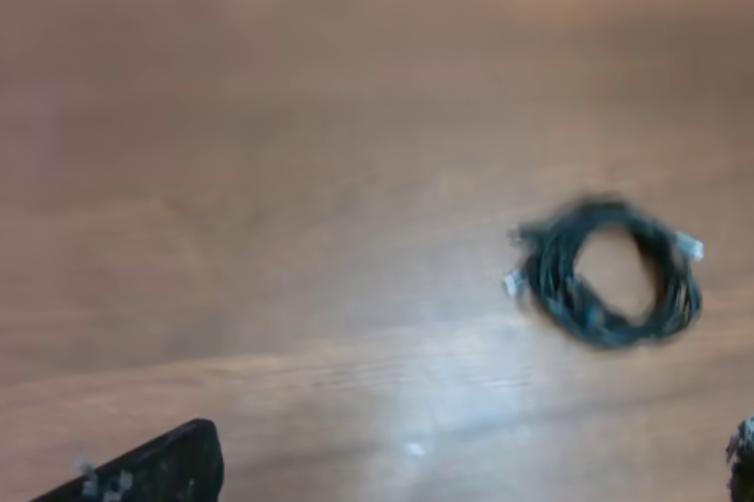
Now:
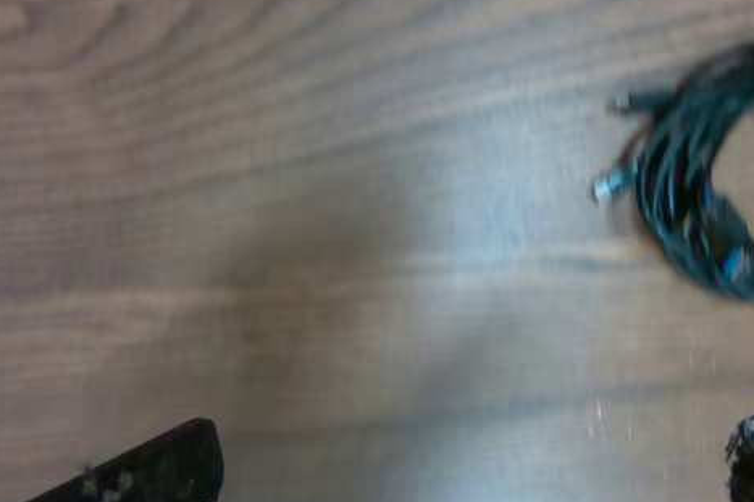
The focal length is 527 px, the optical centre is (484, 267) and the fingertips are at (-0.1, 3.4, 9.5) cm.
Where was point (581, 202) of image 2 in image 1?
[498, 292]
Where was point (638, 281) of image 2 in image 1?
[541, 340]
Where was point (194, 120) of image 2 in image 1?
[261, 256]
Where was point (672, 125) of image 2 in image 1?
[547, 243]
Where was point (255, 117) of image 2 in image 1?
[298, 252]
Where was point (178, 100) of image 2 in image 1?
[252, 246]
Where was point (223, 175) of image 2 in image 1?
[278, 288]
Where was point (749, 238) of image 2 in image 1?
[603, 303]
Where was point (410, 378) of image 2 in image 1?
[395, 410]
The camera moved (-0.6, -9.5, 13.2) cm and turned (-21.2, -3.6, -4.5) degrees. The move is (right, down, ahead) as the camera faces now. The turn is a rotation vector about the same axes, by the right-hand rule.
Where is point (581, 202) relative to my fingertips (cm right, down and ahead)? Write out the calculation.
Match in image 1: (498, 292)
Lens distortion: small
Without the rotation = (498, 292) rotated by (21.2, 3.6, 4.5) degrees = (539, 93)
Parallax in y = 93 - 202 = -109 px
Pixels from centre = 93 - 267 = -174 px
Depth = (focal length * move down - pixels from centre * move ahead) / parallax = (527 * (-9.5) - (-174) * 13.2) / (-109) = (-5006.5 - (-2296.8)) / (-109) = -2709.7 / (-109) = 24.9 cm
Right of the camera = (x - centre x) * depth / focal length = (581 - 484) * 24.9 / 527 = 4.6 cm
Down from the camera = (y - centre y) * depth / focal length = (202 - 267) * 24.9 / 527 = -3.1 cm
From the fingertips = (right, down, depth) - fingertips = (4.6, -3.1, 24.9) - (-0.1, 3.4, 9.5) = (4.7, -6.5, 15.4) cm
Is that point where the fingertips would close? no
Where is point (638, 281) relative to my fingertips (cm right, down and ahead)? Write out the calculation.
Match in image 1: (541, 340)
Lens distortion: small
Without the rotation = (541, 340) rotated by (21.2, 3.6, 4.5) degrees = (578, 148)
Parallax in y = 148 - 281 = -133 px
Pixels from centre = 148 - 267 = -119 px
Depth = (focal length * move down - pixels from centre * move ahead) / parallax = (527 * (-9.5) - (-119) * 13.2) / (-133) = (-5006.5 - (-1570.8)) / (-133) = -3435.7 / (-133) = 25.8 cm
Right of the camera = (x - centre x) * depth / focal length = (638 - 484) * 25.8 / 527 = 7.5 cm
Down from the camera = (y - centre y) * depth / focal length = (281 - 267) * 25.8 / 527 = 0.7 cm
From the fingertips = (right, down, depth) - fingertips = (7.5, 0.7, 25.8) - (-0.1, 3.4, 9.5) = (7.6, -2.7, 16.3) cm
Is that point where the fingertips would close? no
